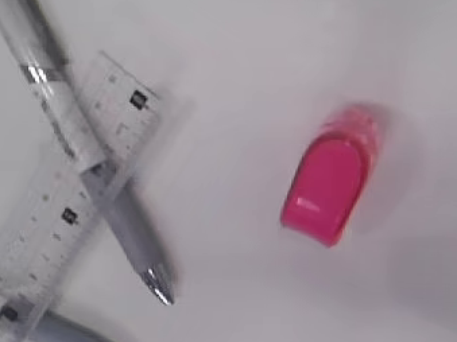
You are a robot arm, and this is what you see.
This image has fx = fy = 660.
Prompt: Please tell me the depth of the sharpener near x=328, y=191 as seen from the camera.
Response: 18.2 cm

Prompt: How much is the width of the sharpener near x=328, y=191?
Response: 2.0 cm

